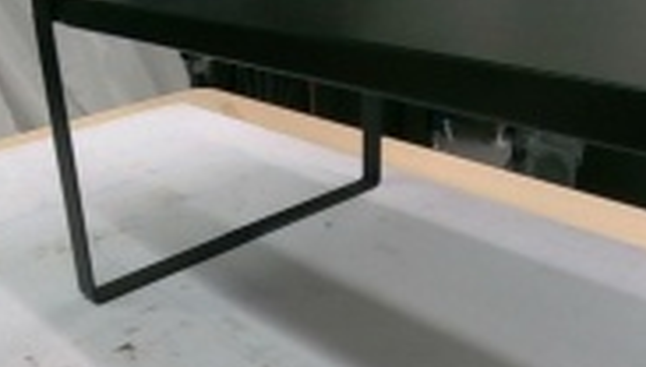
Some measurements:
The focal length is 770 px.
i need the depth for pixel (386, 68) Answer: About 20.3cm from the camera.
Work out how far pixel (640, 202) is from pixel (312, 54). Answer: Just about 173.0cm.
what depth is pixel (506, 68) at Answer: It's roughly 17.9cm from the lens.
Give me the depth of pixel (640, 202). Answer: 180.2cm or so.
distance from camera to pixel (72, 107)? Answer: 191.9cm.
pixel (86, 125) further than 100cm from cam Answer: No
